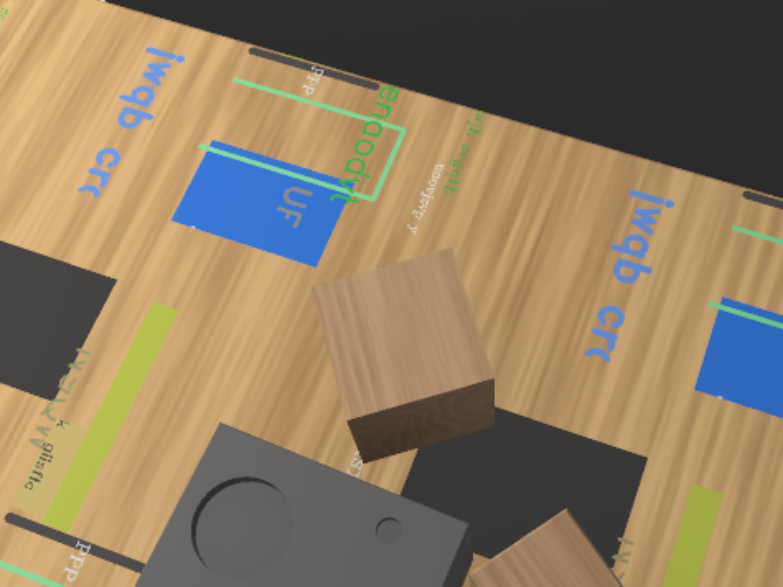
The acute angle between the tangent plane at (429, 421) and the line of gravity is 0°.
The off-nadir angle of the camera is 25°.
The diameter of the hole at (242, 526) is 3.2 cm.
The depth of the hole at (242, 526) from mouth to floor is 0.6 cm.
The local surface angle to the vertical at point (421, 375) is 90°.
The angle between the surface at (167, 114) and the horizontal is 0°.
